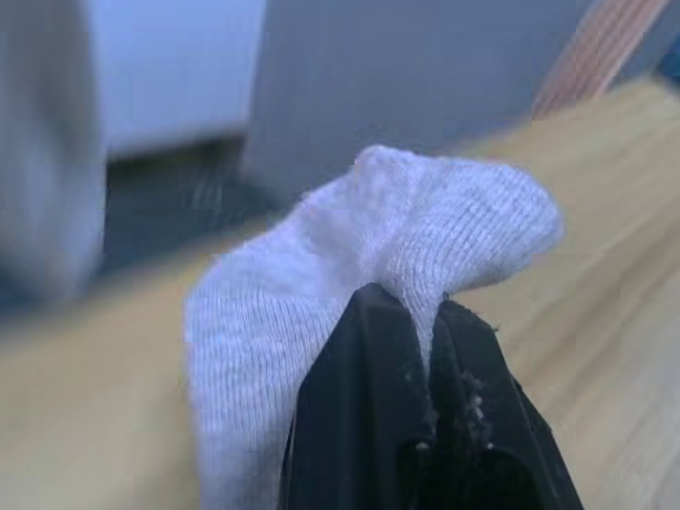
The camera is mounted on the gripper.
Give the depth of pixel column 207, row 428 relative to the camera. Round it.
Approximately 4 in.
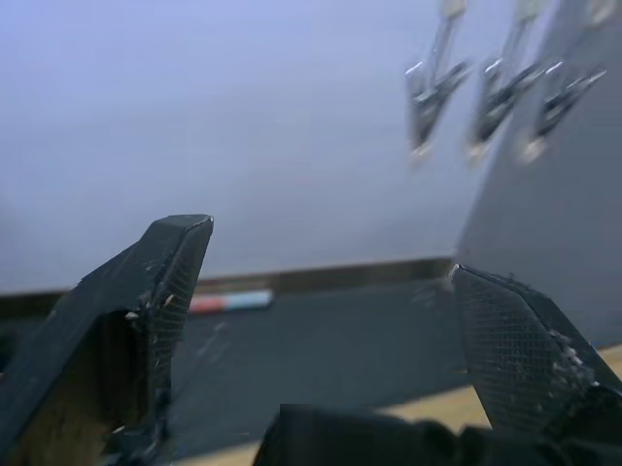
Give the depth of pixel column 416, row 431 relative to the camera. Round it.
Approximately 2 in.
